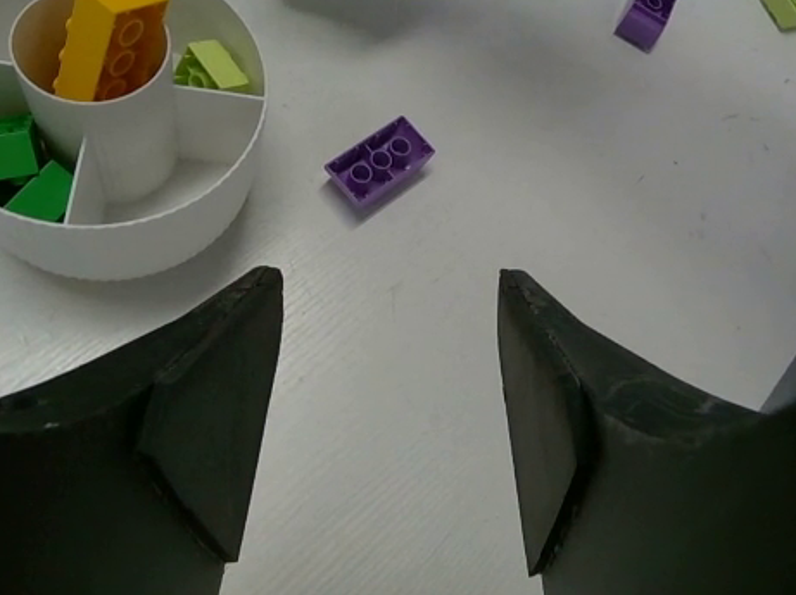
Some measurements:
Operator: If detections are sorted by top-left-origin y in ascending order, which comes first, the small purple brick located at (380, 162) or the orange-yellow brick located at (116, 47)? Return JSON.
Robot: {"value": "the orange-yellow brick"}
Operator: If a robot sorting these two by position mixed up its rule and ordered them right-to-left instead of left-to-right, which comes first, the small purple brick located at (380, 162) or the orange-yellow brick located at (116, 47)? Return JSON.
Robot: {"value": "the small purple brick"}
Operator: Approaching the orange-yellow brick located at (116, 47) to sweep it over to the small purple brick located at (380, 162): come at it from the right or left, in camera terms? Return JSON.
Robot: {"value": "left"}
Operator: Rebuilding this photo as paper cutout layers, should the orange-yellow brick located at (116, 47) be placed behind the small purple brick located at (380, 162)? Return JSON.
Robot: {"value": "no"}
